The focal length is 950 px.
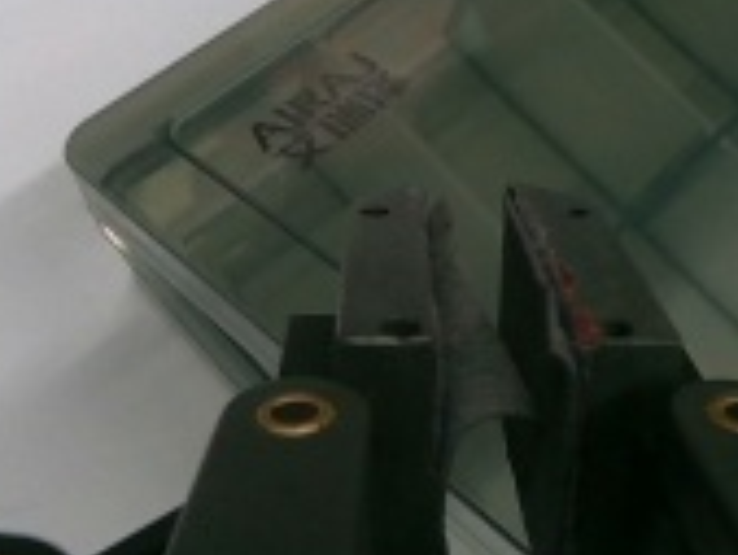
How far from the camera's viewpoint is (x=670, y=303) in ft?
0.700

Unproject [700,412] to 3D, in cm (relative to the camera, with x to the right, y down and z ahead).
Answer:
(2.3, 0.9, 6.7)

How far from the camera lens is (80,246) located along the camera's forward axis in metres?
0.198

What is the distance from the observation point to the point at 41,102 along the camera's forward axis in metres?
0.208

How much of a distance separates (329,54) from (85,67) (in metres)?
0.067

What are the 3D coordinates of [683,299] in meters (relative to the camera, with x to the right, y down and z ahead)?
(0.071, 0.005, 0.214)

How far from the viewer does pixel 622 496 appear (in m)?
0.073

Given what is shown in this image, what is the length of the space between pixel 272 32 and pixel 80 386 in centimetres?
7.9

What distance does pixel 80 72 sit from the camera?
0.212m

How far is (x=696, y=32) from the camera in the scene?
0.777 ft

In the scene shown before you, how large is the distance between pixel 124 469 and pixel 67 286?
40 millimetres

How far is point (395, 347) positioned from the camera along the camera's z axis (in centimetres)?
7.6

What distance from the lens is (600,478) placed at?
0.238 feet

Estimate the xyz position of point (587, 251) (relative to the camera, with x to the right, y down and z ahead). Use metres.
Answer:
(0.019, -0.002, 0.082)

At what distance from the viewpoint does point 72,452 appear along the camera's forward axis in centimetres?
18.4
